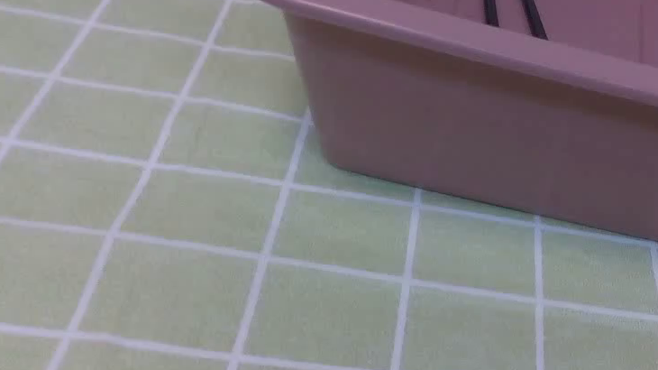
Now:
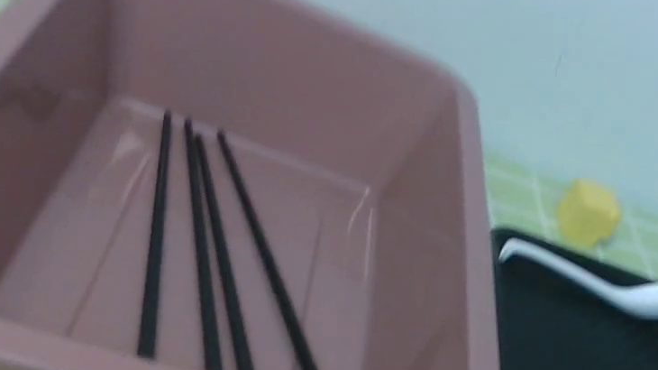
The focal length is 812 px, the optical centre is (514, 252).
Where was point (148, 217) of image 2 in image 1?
out of view
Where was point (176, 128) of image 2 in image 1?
out of view
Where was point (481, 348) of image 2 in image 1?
out of view
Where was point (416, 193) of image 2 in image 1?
out of view
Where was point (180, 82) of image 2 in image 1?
out of view
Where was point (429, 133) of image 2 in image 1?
out of view
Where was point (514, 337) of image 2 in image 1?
out of view
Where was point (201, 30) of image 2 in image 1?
out of view
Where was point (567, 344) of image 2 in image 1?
out of view
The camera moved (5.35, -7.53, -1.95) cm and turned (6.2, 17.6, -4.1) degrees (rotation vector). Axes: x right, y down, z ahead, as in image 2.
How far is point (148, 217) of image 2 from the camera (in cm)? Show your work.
In image 1: out of view, so can't triangulate
Estimated depth ≈ 42.6 cm
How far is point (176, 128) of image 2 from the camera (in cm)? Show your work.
In image 1: out of view, so can't triangulate
Estimated depth ≈ 48.7 cm
